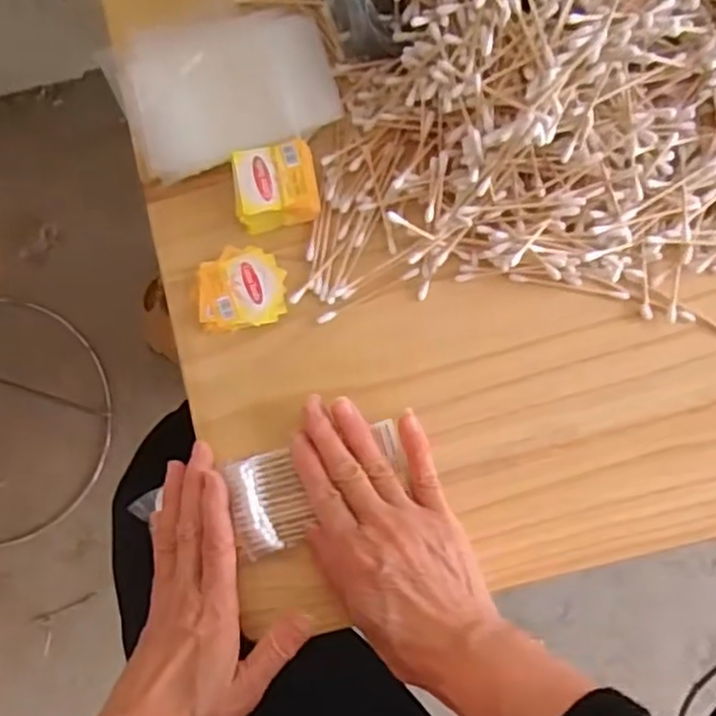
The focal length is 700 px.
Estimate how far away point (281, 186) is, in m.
0.417
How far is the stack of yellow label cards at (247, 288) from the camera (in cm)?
44.0
